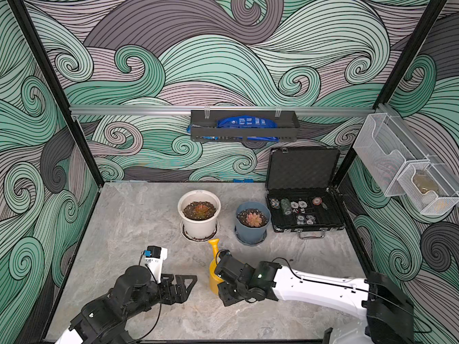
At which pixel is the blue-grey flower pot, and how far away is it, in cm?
(249, 235), 98.2 cm
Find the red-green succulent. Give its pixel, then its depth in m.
(199, 211), 0.980 m
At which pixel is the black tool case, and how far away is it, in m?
(298, 195), 1.138 m
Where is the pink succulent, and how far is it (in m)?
(251, 217), 0.964 m
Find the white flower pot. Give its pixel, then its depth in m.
(199, 210), 0.980 m
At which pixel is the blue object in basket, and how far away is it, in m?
(241, 122), 0.940 m
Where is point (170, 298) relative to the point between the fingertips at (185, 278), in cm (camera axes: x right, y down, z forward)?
-2.5, 1.8, -10.4
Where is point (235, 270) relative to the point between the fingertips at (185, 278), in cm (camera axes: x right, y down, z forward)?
13.2, -5.1, -10.7
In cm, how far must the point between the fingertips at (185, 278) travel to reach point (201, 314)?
20.5
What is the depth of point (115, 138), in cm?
108.5
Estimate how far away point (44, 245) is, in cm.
85.4
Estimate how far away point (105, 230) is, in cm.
105.2
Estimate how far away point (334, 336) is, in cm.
64.0
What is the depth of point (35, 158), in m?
0.811
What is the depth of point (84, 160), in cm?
112.8
